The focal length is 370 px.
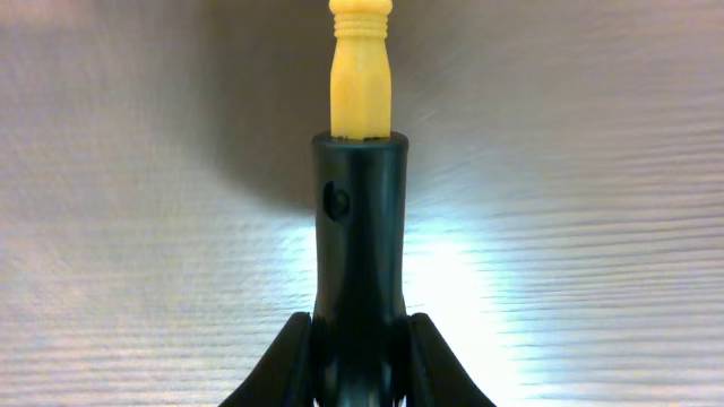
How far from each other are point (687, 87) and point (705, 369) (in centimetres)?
12.7

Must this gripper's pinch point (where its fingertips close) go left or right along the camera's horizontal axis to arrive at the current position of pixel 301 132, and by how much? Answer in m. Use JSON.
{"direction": "left", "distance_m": 0.020}

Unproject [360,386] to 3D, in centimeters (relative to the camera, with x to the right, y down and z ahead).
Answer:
(-0.1, 3.8, 7.7)

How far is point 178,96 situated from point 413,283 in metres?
0.10

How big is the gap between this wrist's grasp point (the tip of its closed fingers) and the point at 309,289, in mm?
51

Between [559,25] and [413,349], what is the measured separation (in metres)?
0.10

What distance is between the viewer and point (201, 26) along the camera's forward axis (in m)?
0.11

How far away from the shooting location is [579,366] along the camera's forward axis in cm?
15.8

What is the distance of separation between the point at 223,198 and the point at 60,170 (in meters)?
0.06

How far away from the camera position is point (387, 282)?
0.247 ft

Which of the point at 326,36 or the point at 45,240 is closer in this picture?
the point at 326,36

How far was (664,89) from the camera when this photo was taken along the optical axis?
0.389 feet

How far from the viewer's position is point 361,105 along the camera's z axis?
73mm

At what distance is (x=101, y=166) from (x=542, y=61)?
0.15 m

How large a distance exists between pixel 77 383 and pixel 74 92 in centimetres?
12.3

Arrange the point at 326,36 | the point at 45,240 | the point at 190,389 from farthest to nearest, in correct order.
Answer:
the point at 190,389
the point at 45,240
the point at 326,36

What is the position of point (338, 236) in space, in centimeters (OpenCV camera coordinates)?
(-0.5, 0.7, 7.3)

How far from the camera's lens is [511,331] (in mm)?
151

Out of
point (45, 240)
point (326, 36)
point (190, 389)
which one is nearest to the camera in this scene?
point (326, 36)

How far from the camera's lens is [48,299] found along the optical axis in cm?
14.0

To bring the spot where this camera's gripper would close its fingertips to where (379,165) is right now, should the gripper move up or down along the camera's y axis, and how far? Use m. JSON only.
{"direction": "up", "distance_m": 0.041}

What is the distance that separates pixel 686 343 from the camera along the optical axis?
0.15 metres

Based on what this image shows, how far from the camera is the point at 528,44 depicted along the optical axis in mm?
113

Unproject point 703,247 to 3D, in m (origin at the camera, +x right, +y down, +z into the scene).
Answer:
(0.129, 0.017, 0.139)

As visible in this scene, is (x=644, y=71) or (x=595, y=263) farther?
(x=595, y=263)

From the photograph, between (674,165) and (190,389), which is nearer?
(674,165)

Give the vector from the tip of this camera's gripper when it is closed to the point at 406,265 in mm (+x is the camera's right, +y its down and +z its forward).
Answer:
(16, -11, 44)
